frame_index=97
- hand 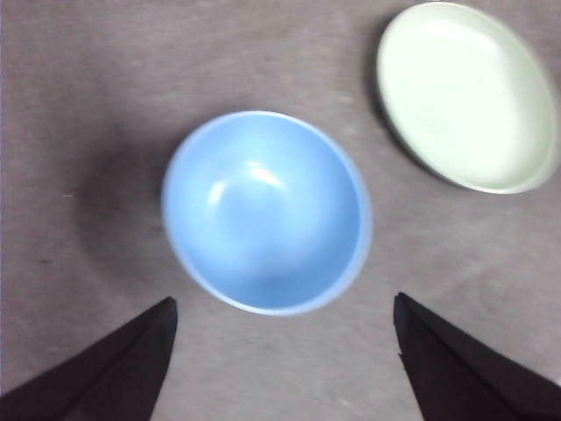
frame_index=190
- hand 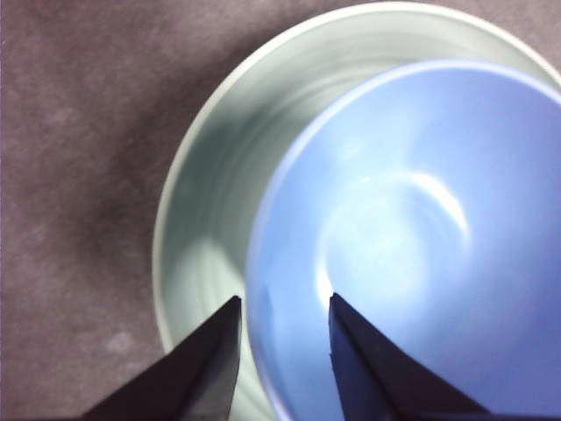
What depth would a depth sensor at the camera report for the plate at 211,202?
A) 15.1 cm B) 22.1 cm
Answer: A)
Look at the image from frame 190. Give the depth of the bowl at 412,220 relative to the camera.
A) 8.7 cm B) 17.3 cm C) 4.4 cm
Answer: B)
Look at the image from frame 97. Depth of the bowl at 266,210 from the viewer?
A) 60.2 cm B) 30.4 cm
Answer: B)
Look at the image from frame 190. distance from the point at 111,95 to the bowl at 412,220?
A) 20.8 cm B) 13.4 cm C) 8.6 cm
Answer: B)
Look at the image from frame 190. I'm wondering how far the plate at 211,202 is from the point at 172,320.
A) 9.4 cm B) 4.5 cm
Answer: B)
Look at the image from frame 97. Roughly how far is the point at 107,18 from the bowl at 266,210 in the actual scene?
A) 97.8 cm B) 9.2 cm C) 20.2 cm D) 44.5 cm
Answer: C)
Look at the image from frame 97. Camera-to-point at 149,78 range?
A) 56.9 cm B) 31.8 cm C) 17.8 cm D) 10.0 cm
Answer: B)
